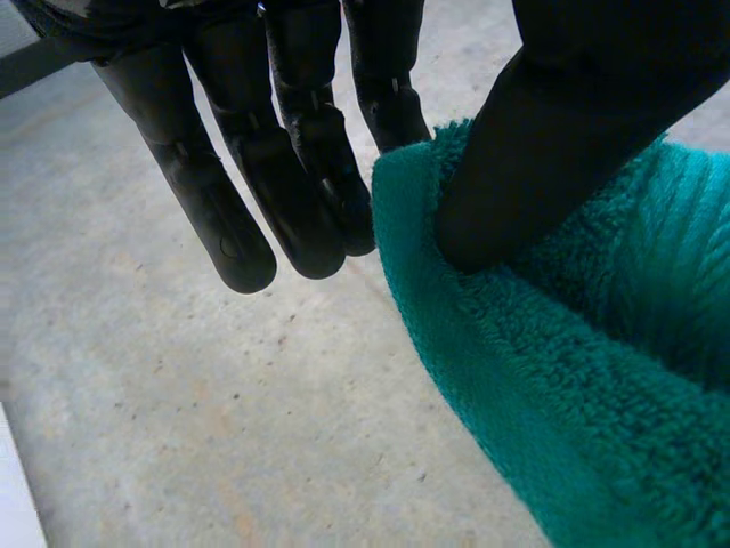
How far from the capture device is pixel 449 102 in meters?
0.903

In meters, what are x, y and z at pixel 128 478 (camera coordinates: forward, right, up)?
(0.615, -0.330, -0.279)

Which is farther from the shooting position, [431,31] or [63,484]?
[431,31]

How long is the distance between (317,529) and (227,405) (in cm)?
21.2

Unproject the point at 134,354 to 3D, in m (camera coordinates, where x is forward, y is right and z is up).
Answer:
(0.709, -0.370, -0.122)

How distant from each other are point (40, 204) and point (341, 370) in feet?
2.384

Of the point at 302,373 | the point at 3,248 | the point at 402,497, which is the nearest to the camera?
the point at 402,497

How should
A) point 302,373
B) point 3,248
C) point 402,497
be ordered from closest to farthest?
point 402,497
point 302,373
point 3,248

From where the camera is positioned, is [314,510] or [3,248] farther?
[3,248]

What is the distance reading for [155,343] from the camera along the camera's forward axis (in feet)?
2.345

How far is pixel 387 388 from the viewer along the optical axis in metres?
0.632

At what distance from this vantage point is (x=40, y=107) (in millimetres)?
1055

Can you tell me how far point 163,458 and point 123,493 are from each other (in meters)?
0.066

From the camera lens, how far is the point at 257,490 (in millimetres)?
588

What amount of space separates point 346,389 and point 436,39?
0.812 meters

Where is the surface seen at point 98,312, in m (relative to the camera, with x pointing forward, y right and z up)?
(0.756, -0.455, -0.059)

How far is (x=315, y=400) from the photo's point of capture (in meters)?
0.638

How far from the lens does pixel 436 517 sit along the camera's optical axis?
1.793ft

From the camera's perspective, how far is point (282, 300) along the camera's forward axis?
0.722m

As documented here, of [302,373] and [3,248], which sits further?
[3,248]

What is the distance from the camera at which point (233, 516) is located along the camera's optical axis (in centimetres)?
57.6

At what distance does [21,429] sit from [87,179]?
501 millimetres

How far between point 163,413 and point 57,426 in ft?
0.548
